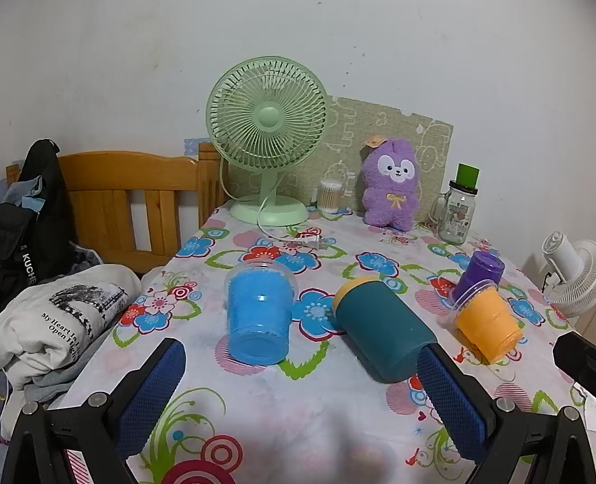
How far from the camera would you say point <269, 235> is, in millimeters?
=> 509mm
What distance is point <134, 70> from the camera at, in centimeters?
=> 56.3cm
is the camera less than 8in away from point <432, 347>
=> yep
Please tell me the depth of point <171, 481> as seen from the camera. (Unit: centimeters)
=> 12.1cm
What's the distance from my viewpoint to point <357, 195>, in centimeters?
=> 70.4cm
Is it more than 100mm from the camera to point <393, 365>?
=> yep
